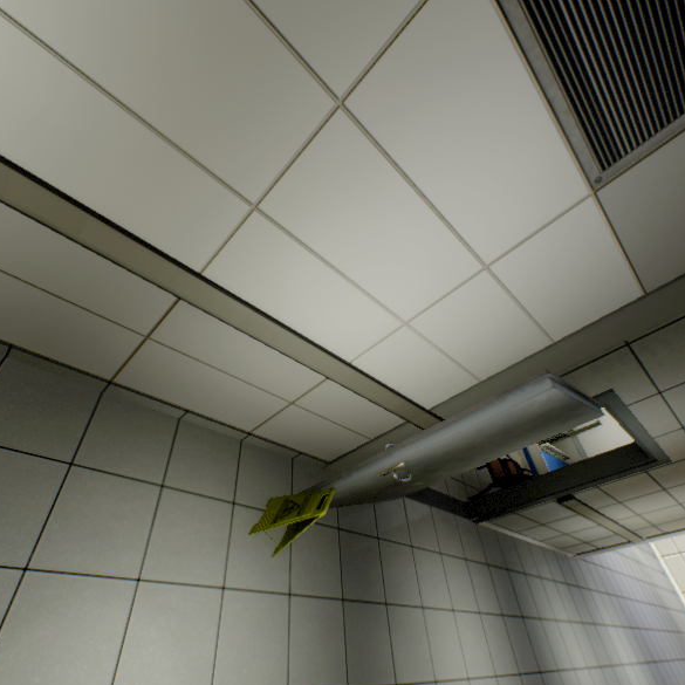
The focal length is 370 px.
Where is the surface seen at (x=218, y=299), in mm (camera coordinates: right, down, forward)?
(-600, -206, 1814)

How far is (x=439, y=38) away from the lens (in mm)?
1199

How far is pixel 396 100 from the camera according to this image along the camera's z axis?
1.31 m

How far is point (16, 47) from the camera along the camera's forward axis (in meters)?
1.14

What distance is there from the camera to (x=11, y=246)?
62.8 inches

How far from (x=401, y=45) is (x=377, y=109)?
18 cm

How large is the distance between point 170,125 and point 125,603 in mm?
2165

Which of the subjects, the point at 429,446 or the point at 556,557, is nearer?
the point at 429,446

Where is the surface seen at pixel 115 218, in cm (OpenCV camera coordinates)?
(-93, -50, 154)

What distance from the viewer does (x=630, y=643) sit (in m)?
6.37

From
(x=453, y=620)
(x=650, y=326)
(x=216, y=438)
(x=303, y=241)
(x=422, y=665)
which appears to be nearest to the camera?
(x=303, y=241)

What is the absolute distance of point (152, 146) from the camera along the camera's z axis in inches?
53.5

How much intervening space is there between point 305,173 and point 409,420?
74.6 inches

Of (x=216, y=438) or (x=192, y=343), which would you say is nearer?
(x=192, y=343)

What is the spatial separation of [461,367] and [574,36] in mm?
1636

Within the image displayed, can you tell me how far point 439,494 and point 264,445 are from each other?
2.54 m

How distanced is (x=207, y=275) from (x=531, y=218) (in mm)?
1484

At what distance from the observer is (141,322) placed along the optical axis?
6.40 ft

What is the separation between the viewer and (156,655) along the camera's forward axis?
1789 millimetres

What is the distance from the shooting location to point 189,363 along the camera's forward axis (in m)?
2.21

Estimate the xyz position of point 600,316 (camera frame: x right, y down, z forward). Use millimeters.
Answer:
(1471, -143, 2159)

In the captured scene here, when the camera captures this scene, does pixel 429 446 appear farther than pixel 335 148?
Yes

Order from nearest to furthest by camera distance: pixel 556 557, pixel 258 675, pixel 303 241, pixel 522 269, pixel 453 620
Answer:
pixel 303 241 → pixel 522 269 → pixel 258 675 → pixel 453 620 → pixel 556 557
